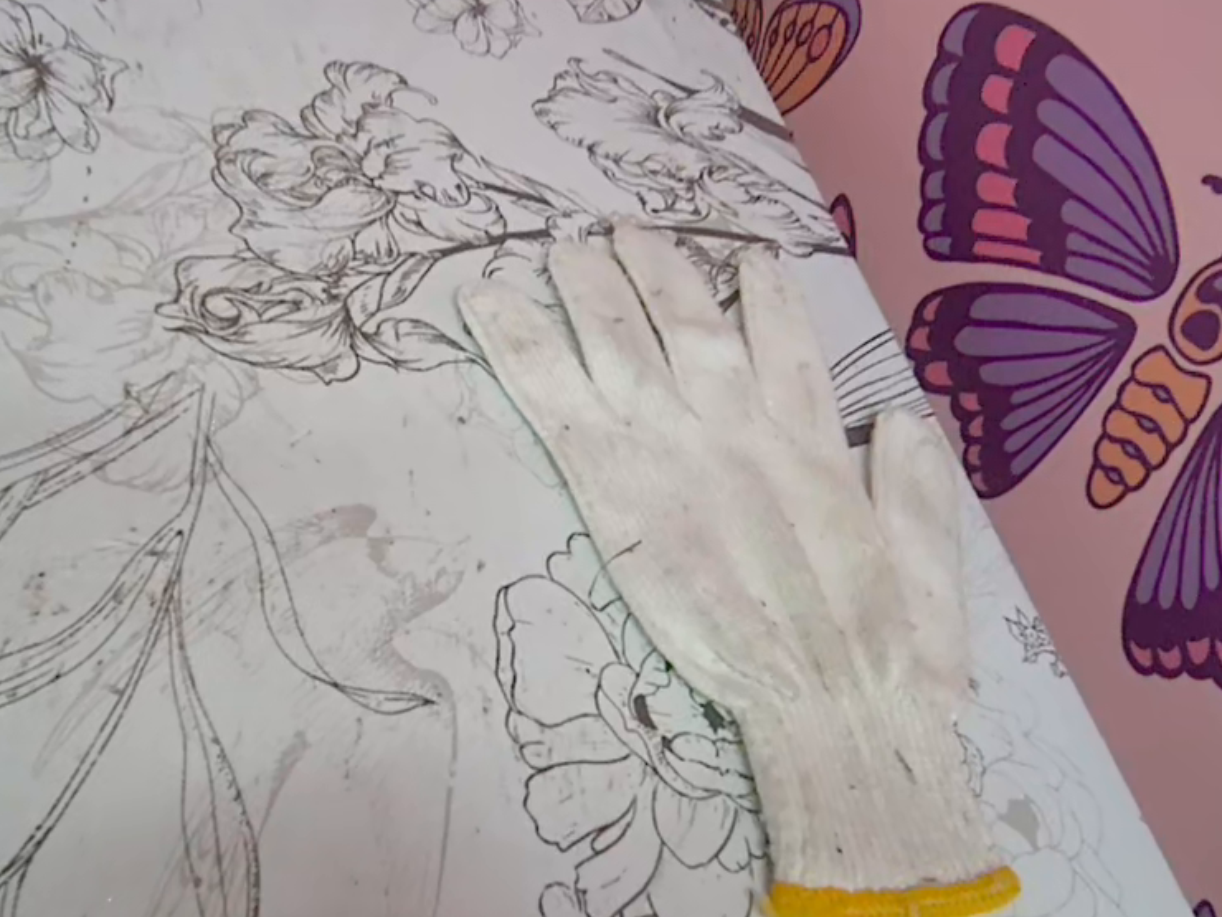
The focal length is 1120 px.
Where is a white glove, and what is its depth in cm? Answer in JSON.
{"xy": [747, 551], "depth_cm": 30.6}
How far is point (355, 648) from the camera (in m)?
0.249
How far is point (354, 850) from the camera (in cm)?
22.4
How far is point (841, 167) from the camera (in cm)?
51.1
